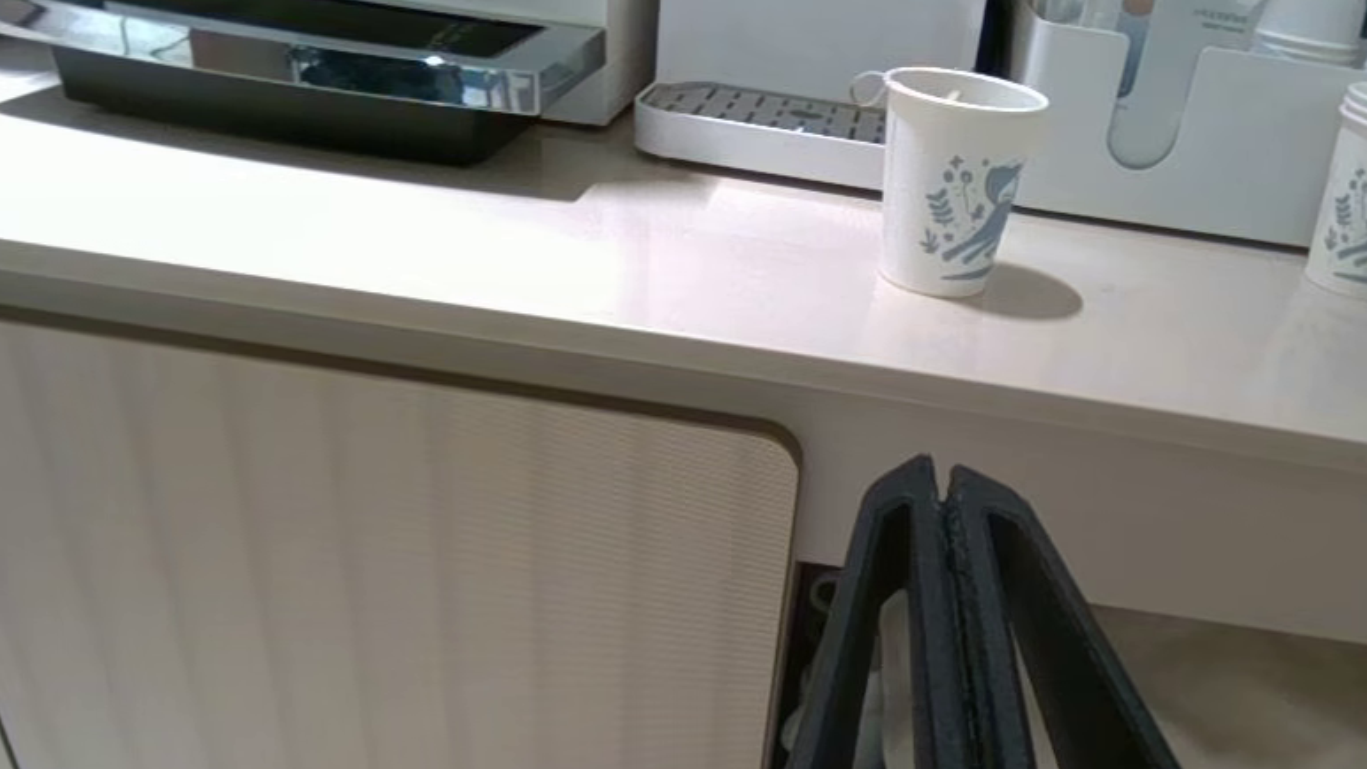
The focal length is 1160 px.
If the paper cup were pushed a little toward the left edge of the frame, would it get farther from the centre?
a: no b: yes
Answer:
a
If the robot grabbed at the view's centre and missed the paper cup, which way should the next attempt move, right or left?
a: right b: left
Answer:
a
